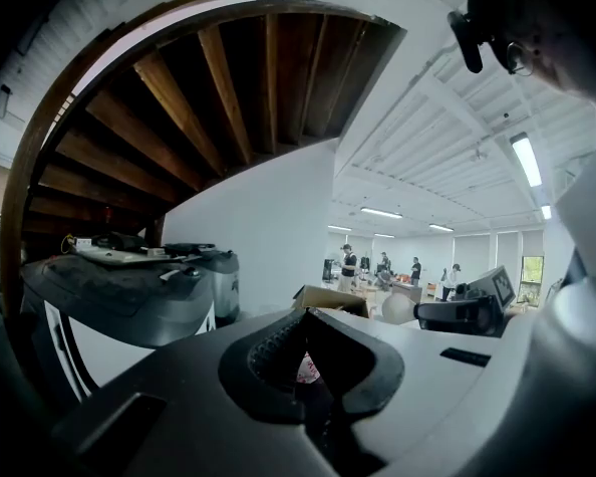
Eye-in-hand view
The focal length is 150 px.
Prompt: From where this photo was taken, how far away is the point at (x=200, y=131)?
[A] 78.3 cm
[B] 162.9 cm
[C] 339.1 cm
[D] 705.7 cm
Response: A

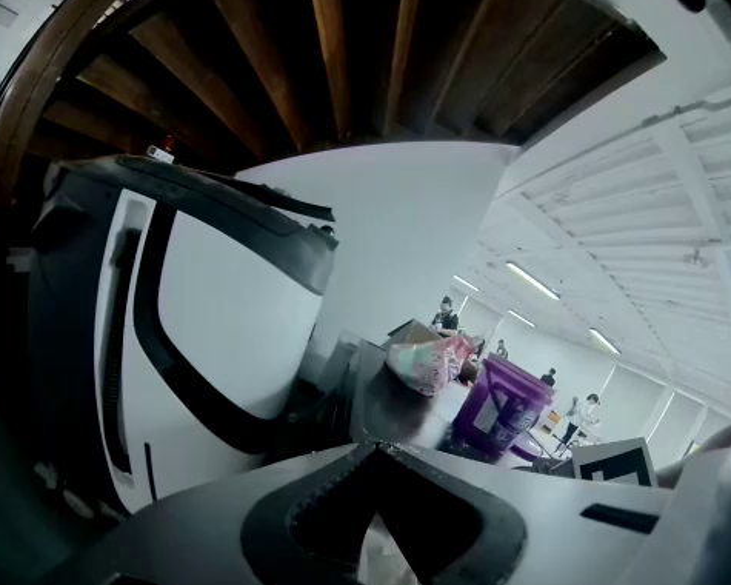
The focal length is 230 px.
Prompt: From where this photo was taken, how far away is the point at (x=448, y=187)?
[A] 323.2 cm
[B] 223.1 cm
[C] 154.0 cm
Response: C

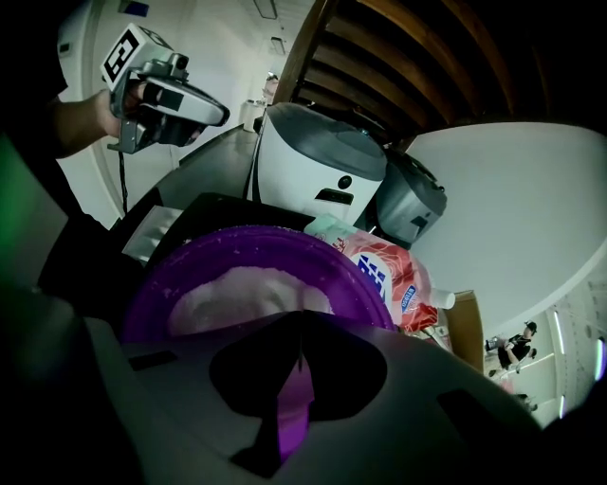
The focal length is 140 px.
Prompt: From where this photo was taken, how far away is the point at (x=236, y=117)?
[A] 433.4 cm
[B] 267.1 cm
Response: B

